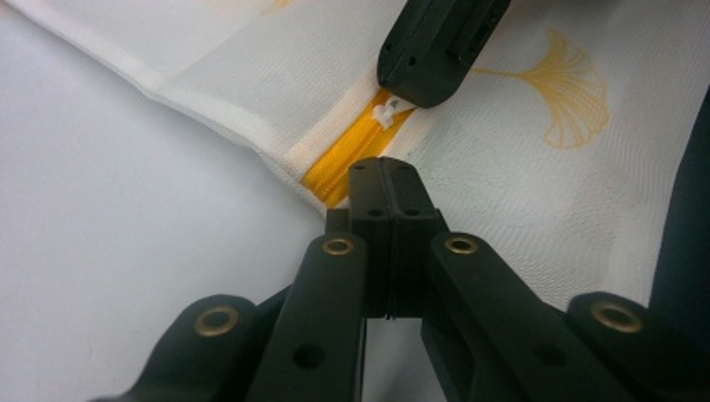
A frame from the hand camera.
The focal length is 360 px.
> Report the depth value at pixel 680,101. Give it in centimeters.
Looks like 12.8 cm.
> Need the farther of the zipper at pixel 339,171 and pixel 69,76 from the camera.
I'd go with pixel 69,76.
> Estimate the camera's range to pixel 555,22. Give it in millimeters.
Pixel 555,22 sits about 147 mm away.
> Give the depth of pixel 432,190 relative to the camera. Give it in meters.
About 0.115 m.
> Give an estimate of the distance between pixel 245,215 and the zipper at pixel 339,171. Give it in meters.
I'd say 0.034 m.
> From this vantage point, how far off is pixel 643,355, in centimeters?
Roughly 4.6 cm.
